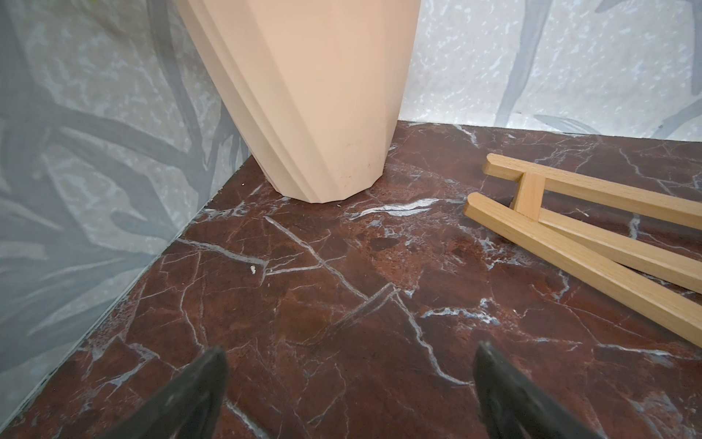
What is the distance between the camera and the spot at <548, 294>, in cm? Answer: Depth: 19 centimeters.
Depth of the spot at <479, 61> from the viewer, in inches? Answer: Approximately 14 inches.
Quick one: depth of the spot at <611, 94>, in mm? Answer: About 333 millimeters from the camera.
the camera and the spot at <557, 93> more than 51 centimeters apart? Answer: no
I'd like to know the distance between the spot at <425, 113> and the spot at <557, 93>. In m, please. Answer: Around 0.18 meters, point to point.
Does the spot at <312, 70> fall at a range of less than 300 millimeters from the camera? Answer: yes
